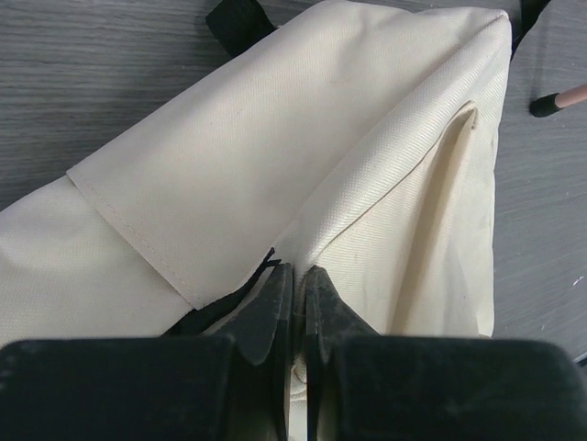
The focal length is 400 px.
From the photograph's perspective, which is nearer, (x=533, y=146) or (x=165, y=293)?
(x=165, y=293)

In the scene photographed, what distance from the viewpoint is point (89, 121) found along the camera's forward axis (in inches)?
8.14

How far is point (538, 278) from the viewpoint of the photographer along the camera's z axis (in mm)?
498

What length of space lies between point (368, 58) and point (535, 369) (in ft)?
0.598

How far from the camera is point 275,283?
117 mm

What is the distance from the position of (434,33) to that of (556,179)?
354 millimetres

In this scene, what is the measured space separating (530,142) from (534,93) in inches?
1.99

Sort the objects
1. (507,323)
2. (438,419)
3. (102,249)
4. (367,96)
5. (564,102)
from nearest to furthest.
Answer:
1. (438,419)
2. (102,249)
3. (367,96)
4. (564,102)
5. (507,323)

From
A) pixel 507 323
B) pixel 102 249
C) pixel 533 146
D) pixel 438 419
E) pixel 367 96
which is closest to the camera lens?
pixel 438 419

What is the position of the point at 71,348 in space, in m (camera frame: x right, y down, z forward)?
(-0.019, 0.011, 0.034)

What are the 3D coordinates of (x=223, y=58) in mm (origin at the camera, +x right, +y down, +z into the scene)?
(-41, -94, 231)

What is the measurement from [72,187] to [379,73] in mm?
147

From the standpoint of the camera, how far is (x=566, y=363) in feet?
0.106

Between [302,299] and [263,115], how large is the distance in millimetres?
97

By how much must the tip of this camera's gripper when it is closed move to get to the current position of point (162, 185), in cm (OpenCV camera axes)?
(-5.6, -3.4, 1.8)

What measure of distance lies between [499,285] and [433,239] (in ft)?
1.034

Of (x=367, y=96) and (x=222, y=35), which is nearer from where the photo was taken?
(x=367, y=96)

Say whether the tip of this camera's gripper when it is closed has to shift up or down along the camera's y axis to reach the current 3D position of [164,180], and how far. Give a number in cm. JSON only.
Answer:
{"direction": "up", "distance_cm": 3.5}

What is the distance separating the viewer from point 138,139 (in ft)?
0.558

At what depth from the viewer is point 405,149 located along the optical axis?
160 mm

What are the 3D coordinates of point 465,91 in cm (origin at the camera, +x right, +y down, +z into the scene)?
(8.0, -6.0, 18.2)

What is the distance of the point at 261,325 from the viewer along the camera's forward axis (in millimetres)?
85

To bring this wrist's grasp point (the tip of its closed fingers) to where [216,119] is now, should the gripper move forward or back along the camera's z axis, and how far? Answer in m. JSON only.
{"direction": "forward", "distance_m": 0.024}

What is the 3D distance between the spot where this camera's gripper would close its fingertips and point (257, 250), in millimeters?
32

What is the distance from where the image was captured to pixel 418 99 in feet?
0.561

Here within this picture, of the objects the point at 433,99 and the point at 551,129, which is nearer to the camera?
the point at 433,99

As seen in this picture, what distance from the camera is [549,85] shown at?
0.395 meters
